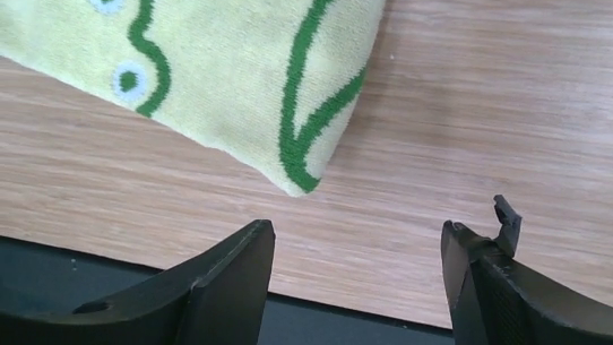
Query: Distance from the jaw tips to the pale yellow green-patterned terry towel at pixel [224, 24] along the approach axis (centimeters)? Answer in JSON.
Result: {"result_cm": 10.8}
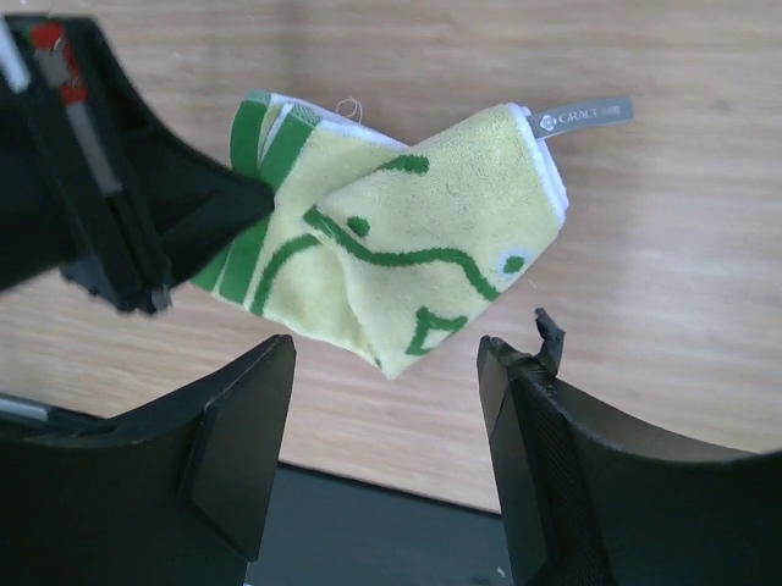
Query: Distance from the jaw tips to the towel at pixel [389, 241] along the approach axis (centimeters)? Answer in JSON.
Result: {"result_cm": 9.1}
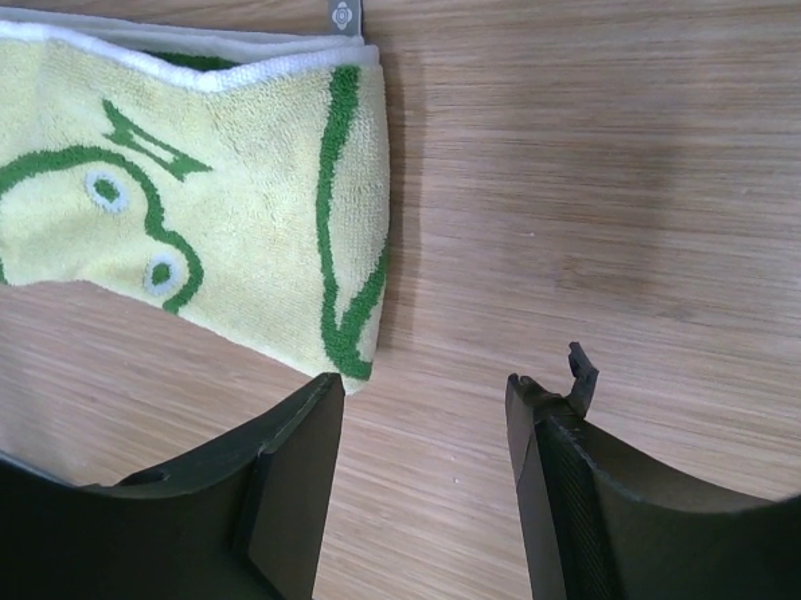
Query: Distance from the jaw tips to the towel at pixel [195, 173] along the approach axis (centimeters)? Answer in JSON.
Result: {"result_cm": 8.6}
